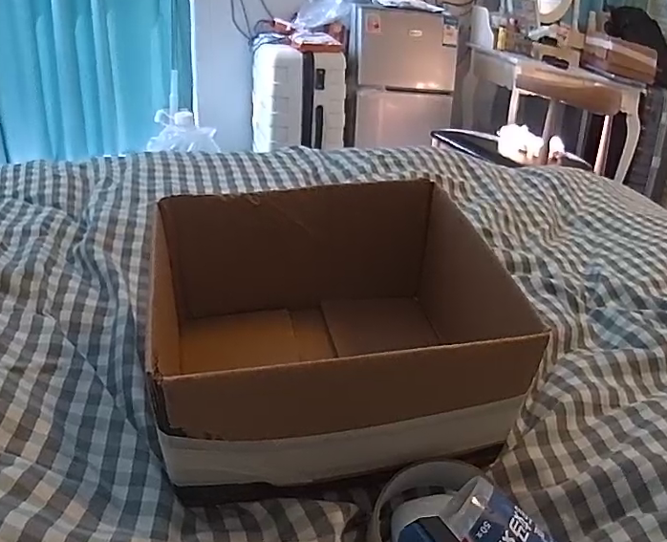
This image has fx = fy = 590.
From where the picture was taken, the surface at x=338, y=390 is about 11 in away.
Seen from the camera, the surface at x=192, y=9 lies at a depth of 84 in.
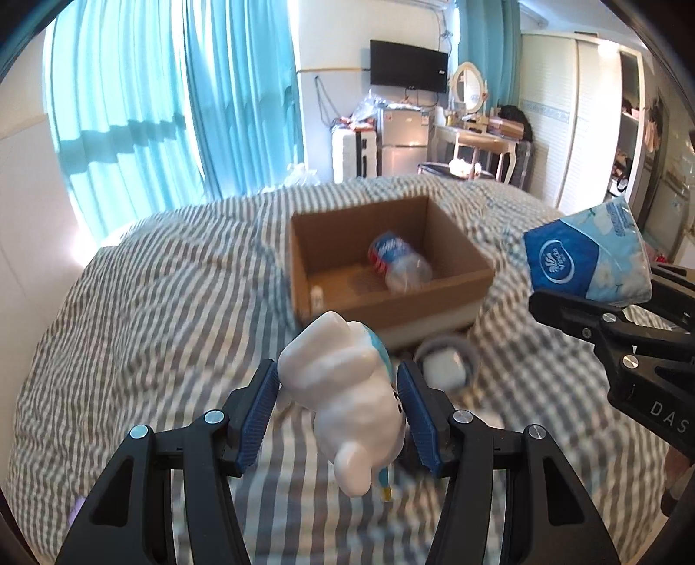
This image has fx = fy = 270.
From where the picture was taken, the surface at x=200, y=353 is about 10 in away.
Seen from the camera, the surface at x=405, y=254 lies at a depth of 14 in.
